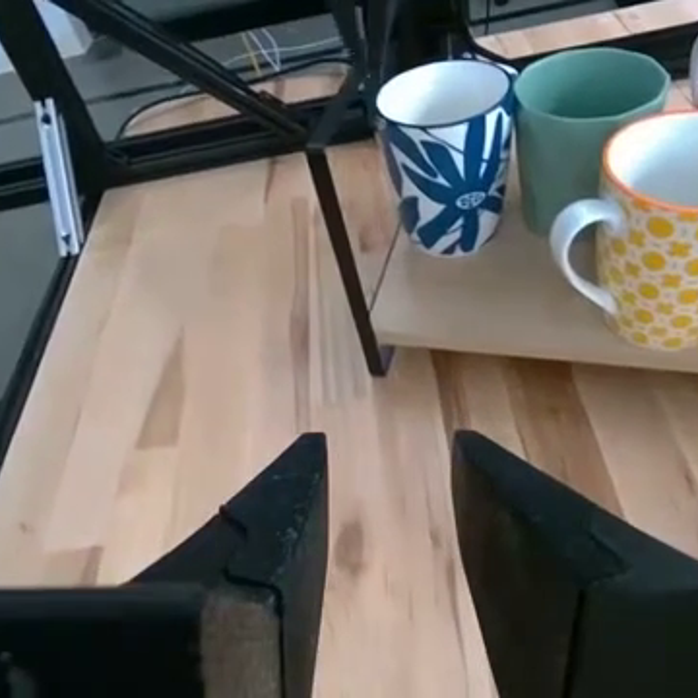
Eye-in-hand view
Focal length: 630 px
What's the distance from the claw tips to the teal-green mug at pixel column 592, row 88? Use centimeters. 38.6
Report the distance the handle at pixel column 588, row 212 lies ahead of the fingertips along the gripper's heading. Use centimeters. 21.2
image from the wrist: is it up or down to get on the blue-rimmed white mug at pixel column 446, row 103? up
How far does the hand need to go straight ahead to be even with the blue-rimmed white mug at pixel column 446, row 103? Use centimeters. 33.6
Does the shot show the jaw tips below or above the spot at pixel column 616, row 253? below
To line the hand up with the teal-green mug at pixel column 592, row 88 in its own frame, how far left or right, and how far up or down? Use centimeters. 15.5 to the right; 7.3 up
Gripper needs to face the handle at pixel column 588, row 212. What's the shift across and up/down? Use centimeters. 11.1 to the right; 1.2 up
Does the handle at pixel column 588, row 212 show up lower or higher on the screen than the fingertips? higher
